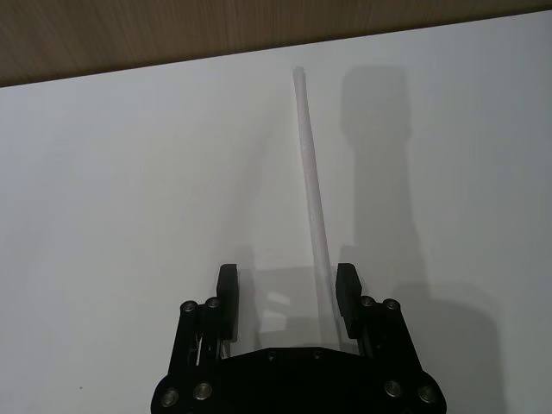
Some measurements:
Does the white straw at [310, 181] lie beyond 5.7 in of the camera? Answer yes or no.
Yes

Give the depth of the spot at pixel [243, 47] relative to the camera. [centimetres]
About 29.0 cm

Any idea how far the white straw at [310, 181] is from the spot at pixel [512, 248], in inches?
About 4.9 in

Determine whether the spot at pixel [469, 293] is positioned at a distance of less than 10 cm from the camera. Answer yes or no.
No

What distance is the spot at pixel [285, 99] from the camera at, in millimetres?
About 260 mm

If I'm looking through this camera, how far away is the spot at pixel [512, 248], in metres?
About 0.194 m

